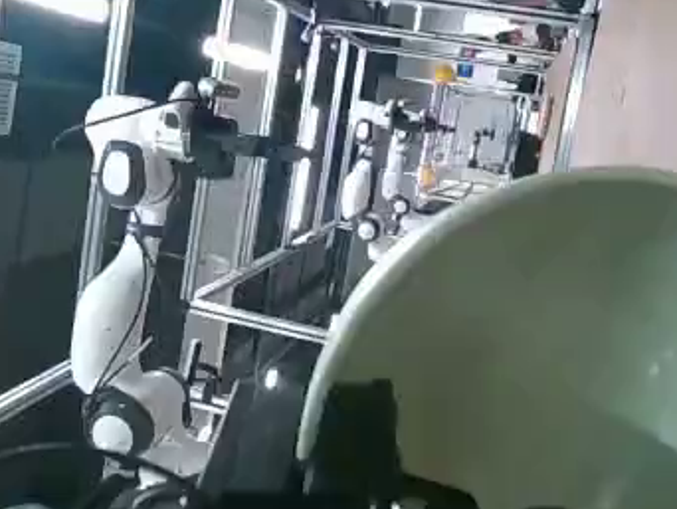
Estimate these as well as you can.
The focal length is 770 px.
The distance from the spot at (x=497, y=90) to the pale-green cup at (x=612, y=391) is 462 centimetres.
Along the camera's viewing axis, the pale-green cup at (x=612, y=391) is 18 centimetres out.
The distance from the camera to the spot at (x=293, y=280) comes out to 516 centimetres.
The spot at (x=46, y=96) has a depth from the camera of 365 centimetres.
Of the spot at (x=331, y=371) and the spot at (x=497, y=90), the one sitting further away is the spot at (x=497, y=90).
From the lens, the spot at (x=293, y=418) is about 13 centimetres away.
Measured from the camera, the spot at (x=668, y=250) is 16 centimetres away.
